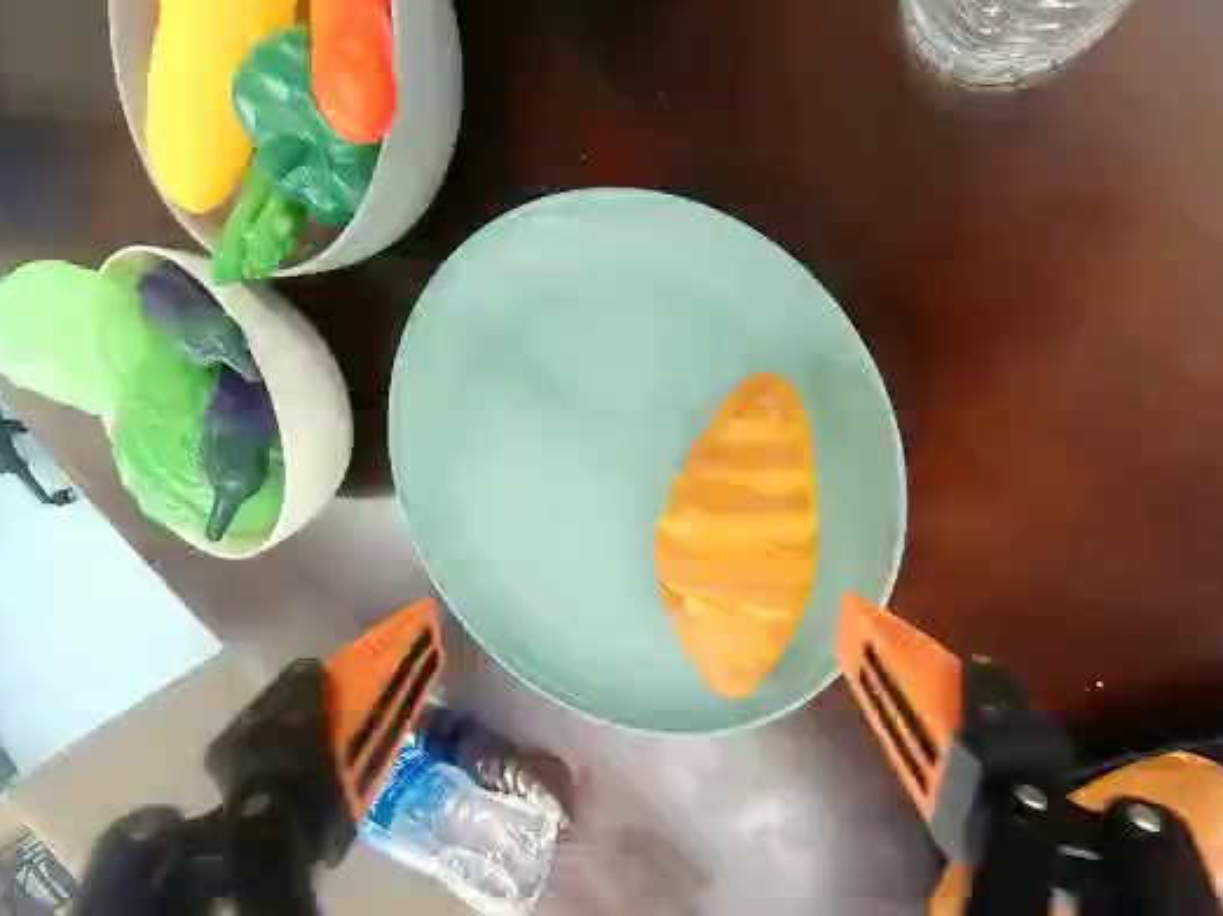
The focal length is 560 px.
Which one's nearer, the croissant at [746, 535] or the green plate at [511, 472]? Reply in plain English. Looks like the croissant.
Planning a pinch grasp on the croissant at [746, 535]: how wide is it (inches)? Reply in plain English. About 2.5 inches across.
